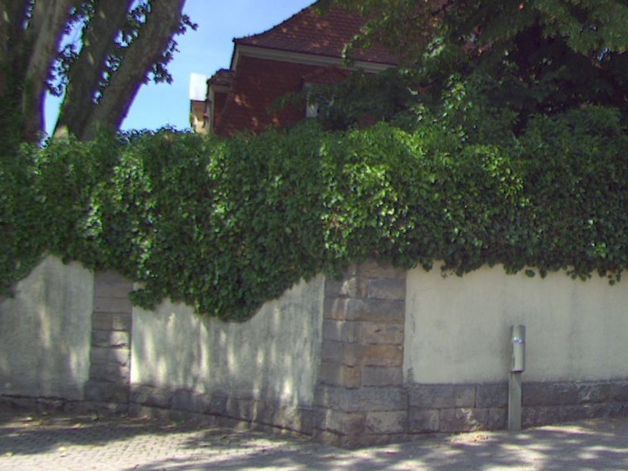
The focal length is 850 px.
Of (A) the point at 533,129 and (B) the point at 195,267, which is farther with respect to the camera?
(B) the point at 195,267

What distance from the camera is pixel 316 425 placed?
853 centimetres

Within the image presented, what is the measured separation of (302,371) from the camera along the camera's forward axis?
896 cm

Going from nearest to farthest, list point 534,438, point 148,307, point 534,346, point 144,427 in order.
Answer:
1. point 534,438
2. point 534,346
3. point 144,427
4. point 148,307

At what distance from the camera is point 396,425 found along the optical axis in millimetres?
8205

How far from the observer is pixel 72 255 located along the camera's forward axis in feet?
37.3

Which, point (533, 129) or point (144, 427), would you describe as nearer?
point (533, 129)

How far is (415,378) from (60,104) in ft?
31.7

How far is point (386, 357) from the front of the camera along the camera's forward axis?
27.1ft

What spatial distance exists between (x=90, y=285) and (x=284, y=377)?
3.36 metres

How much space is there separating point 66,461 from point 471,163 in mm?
4648

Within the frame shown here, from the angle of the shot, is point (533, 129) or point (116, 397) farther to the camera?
point (116, 397)

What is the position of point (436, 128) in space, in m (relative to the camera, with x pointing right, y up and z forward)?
(1.26, 1.05, 8.66)

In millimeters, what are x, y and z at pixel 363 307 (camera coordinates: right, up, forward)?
(485, -661, 8160)

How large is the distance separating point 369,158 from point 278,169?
4.17ft

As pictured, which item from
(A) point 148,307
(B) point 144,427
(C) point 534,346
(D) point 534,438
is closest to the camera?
(D) point 534,438

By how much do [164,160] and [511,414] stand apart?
16.5ft

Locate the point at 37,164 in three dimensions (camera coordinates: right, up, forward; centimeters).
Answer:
(-351, 85, 1189)

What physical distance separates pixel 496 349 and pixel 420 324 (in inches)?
38.1

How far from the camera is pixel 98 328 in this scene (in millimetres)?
11182

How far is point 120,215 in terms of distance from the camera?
1085 cm

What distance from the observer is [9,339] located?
11.7 meters

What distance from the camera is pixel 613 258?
9.25 metres
